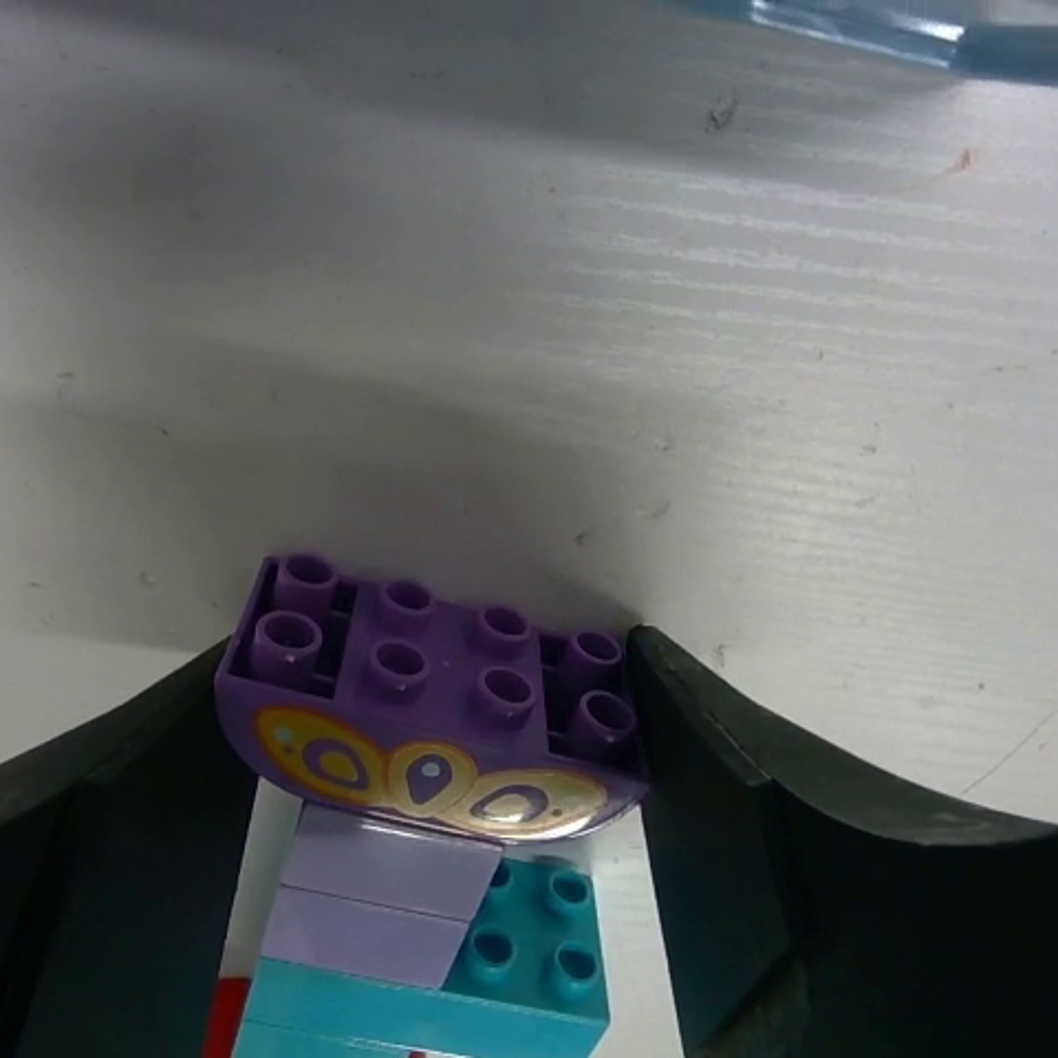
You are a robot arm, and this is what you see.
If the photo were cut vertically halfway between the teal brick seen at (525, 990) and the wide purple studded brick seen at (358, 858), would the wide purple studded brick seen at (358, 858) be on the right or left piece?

Left.

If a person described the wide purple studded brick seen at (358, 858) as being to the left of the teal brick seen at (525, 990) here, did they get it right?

Yes.

